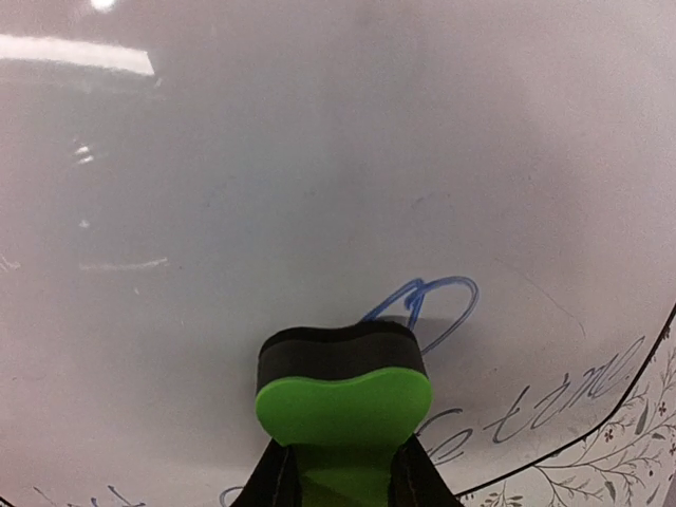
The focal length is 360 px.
what is the distance from camera to the spot at pixel (592, 438) minus the distance to the spot at pixel (587, 123)
1) 15 centimeters
2) 10 centimeters
Answer: 1
what is the distance from camera to the spot at pixel (537, 228) minus the distance to the spot at pixel (437, 71)
1) 4 centimeters
2) 2 centimeters
Answer: 2
what is the distance from camera to the spot at pixel (501, 414) minus the distance to the spot at pixel (185, 210)
1) 4 centimeters
2) 7 centimeters
Answer: 2
Looking at this photo, what's the depth of the spot at pixel (496, 282)?
1) 9 centimeters
2) 5 centimeters
3) 15 centimeters
4) 3 centimeters
Answer: 1
